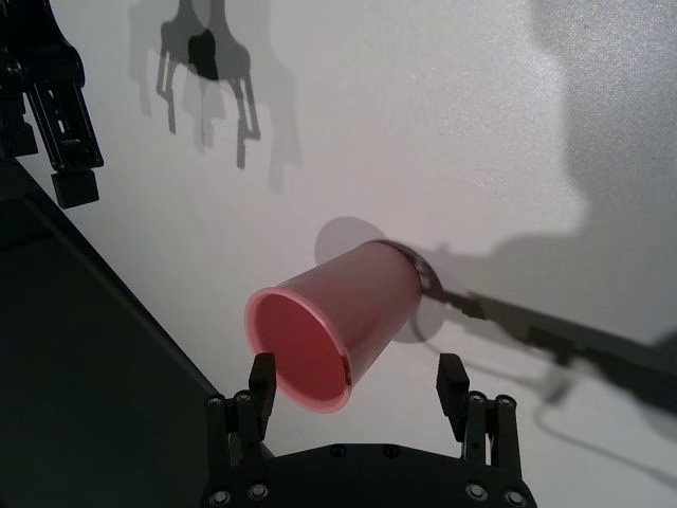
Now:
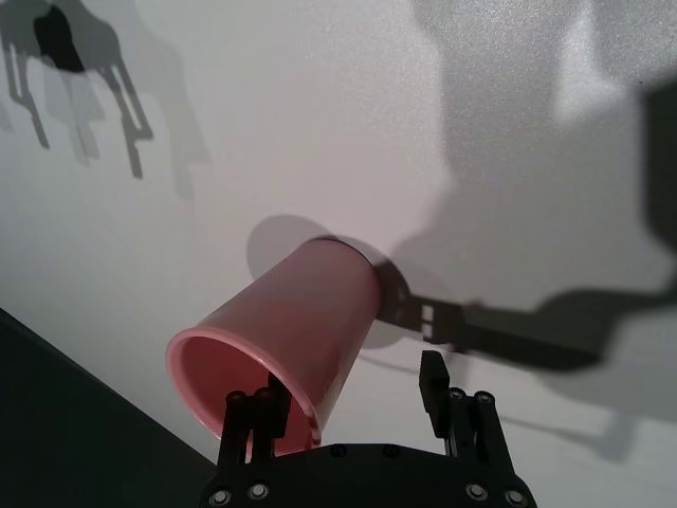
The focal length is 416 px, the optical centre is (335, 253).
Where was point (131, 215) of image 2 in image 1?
[228, 197]
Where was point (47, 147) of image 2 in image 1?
[173, 133]
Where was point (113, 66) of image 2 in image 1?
[241, 79]
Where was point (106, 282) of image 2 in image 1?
[193, 249]
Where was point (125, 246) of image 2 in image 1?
[216, 221]
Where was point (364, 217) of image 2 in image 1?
[417, 229]
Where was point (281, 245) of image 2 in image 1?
[345, 241]
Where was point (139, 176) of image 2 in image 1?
[241, 167]
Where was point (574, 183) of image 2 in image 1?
[591, 229]
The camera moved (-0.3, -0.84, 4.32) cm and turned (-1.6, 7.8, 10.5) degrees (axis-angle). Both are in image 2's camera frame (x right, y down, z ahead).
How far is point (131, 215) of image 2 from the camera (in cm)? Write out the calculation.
Match in image 1: (228, 197)
Lens distortion: small
Corrected for the turn = (228, 197) rotated by (1.6, -7.8, -10.5) degrees = (155, 209)
Shift in x = 155 - 131 = 24 px
Pixels from centre = 155 - 335 = -180 px
Depth = (focal length * move right - pixels from centre * move ahead) / shift = (416 * (-0.3) - (-180) * 4.32) / 24 = (-124.8 - (-777.6)) / 24 = 652.8 / 24 = 27.2 cm
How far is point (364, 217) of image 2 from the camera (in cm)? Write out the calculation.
Match in image 1: (417, 229)
Lens distortion: small
Corrected for the turn = (417, 229) rotated by (1.6, -7.8, -10.5) degrees = (353, 209)
Shift in x = 353 - 364 = -11 px
Pixels from centre = 353 - 335 = 18 px
Depth = (focal length * move right - pixels from centre * move ahead) / shift = (416 * (-0.3) - 18 * 4.32) / (-11) = (-124.8 - 77.76) / (-11) = -202.56 / (-11) = 18.4 cm
